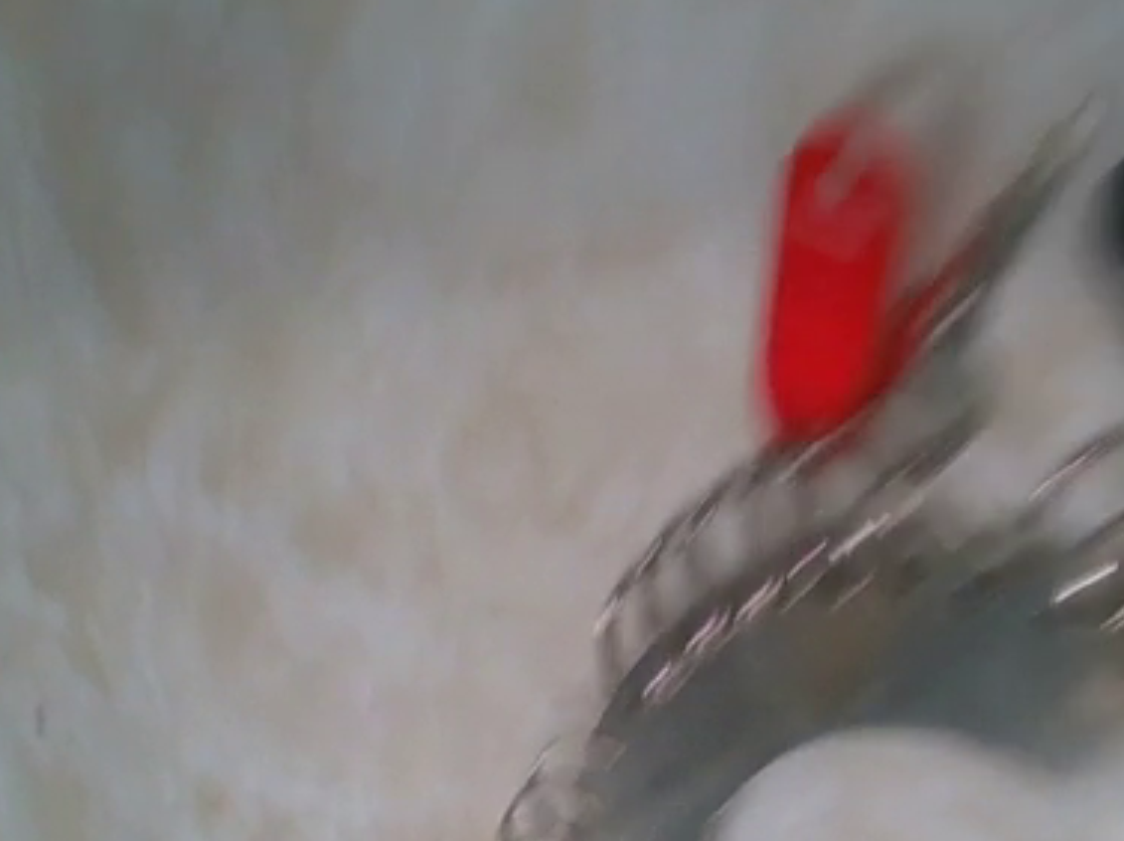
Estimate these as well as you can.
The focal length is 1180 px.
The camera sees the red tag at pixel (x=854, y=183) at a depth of 6.1 in.
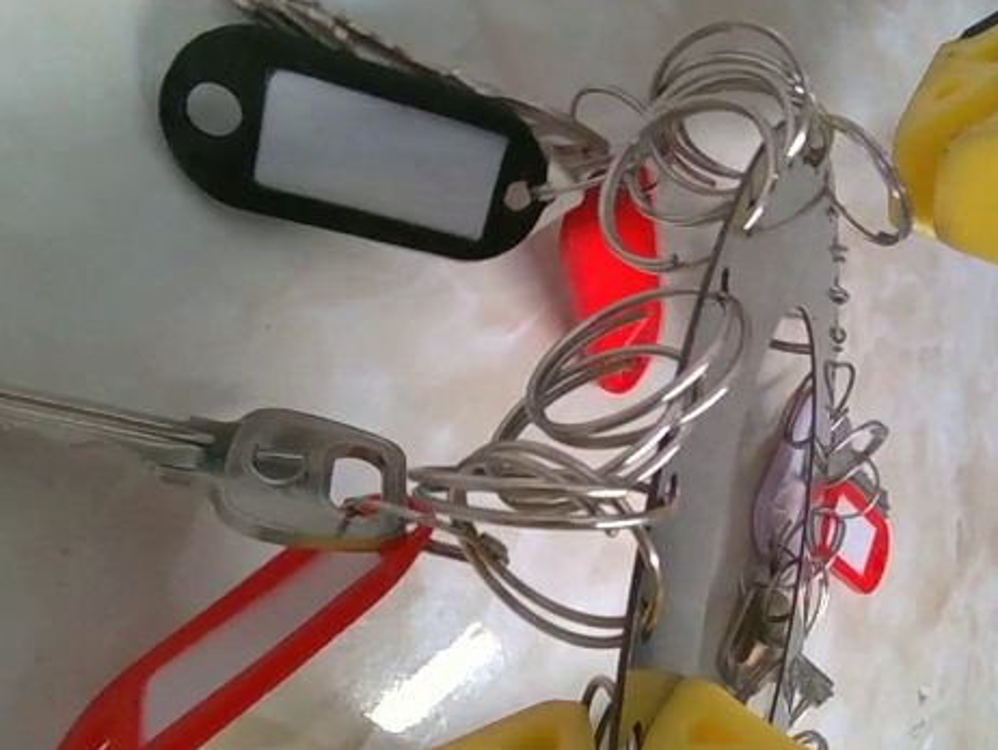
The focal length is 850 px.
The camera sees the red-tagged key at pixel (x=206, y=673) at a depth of 3.6 in.
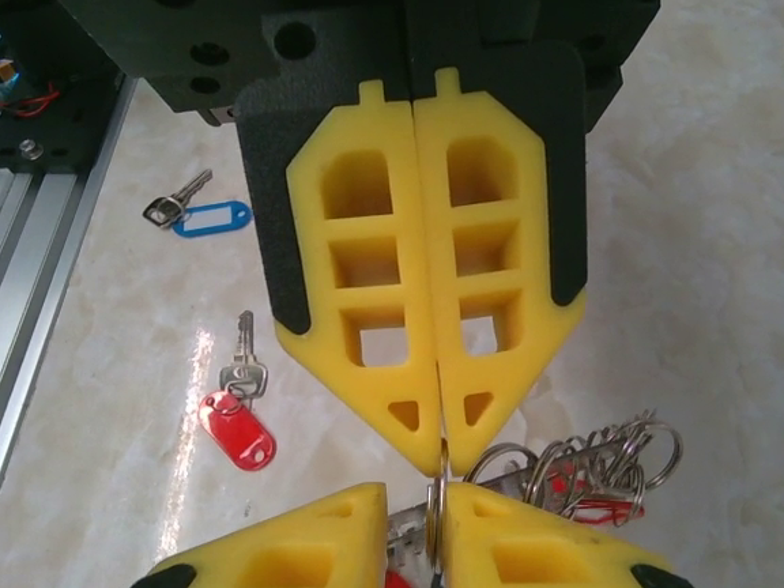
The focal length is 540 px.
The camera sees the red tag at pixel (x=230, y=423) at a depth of 11.0 in.
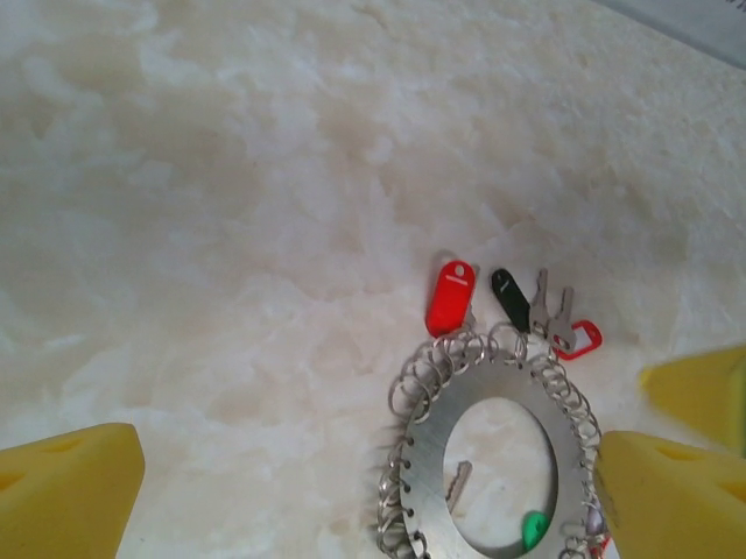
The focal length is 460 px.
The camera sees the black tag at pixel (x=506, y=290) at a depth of 11.6 in.
